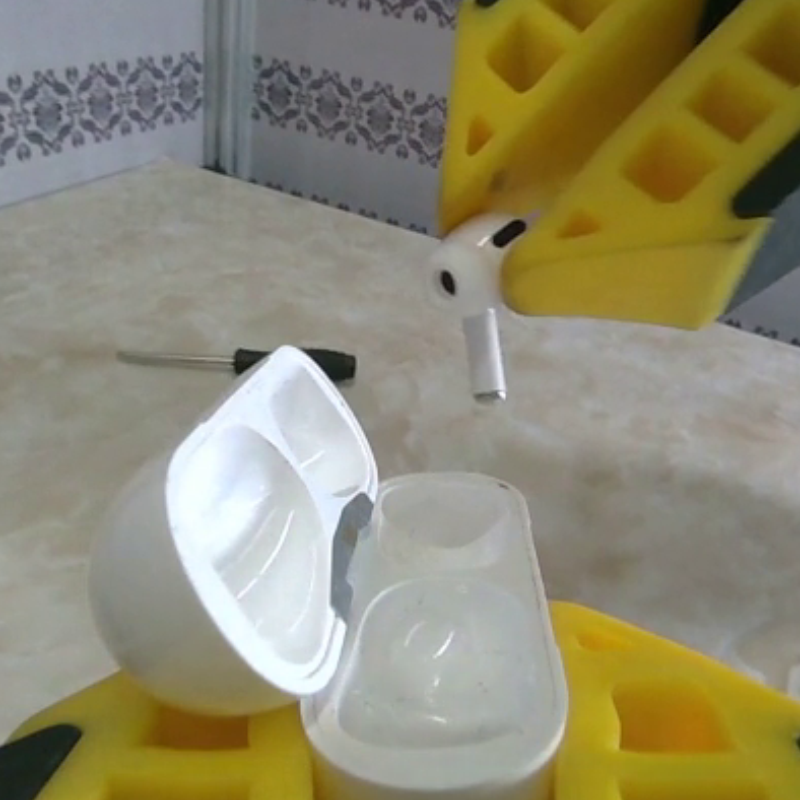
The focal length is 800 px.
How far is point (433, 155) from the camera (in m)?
0.804
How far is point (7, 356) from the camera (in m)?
0.472
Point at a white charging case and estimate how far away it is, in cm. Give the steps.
Position in the image: (433, 673)
Edge pixels: (162, 457), (550, 763)
Size in the image = √((550 - 162)² + (763 - 457)²) = 494 px
Physical size ≈ 3.7 cm
Depth = focal length · physical size / size in the image = 800 · 3.7 / 494 = 6.0 cm
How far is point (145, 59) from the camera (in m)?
0.760
